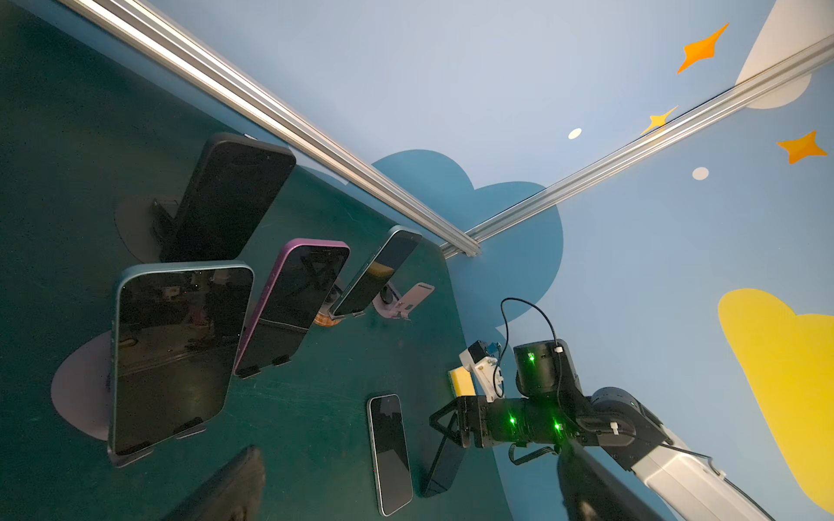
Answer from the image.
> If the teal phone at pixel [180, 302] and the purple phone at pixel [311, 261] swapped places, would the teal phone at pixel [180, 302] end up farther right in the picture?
yes
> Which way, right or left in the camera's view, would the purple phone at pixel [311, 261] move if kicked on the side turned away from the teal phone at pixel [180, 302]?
left
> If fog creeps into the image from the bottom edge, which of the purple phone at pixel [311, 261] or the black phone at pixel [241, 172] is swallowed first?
the purple phone
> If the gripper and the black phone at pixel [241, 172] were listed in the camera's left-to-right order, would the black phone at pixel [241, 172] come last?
no
